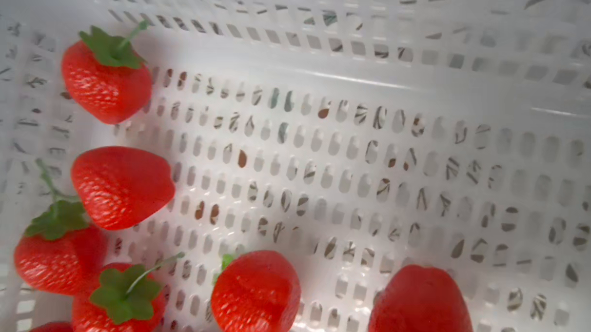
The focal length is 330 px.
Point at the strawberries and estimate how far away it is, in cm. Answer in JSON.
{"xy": [254, 297], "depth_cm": 13.9}
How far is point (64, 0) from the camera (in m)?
0.17
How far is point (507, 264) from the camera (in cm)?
14.7
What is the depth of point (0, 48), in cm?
15.4
